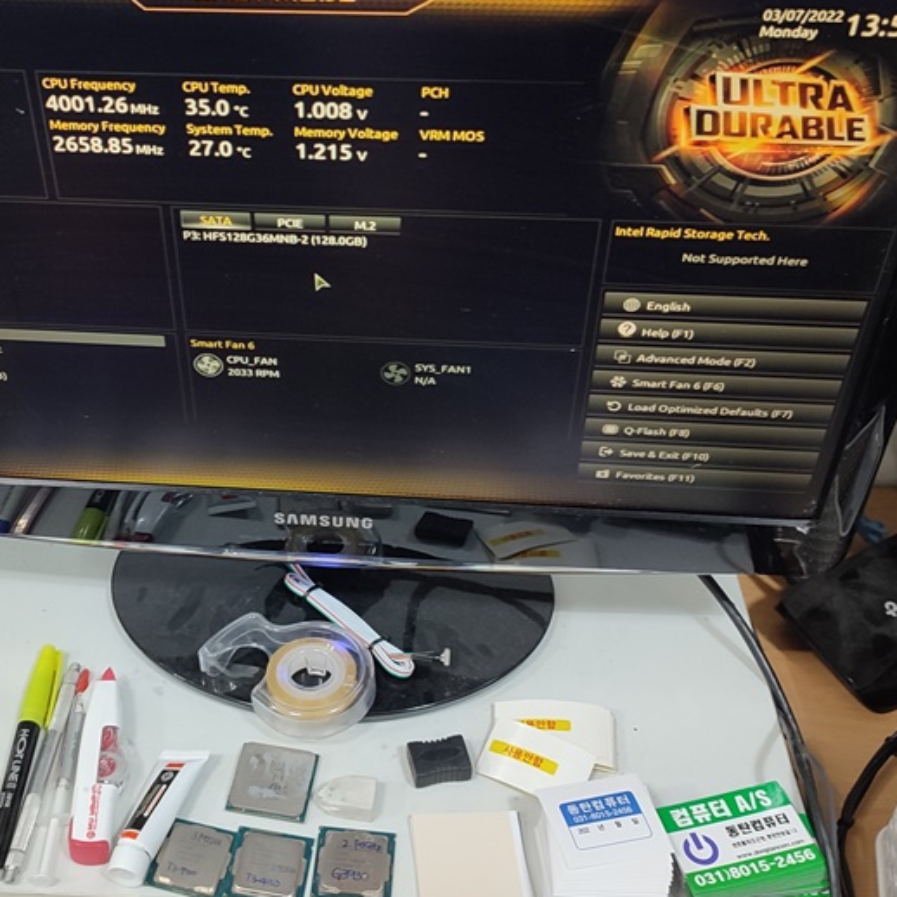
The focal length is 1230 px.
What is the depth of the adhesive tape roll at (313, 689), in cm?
66.3
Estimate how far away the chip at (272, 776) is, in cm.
63.1
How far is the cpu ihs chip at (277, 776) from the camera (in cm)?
63.1
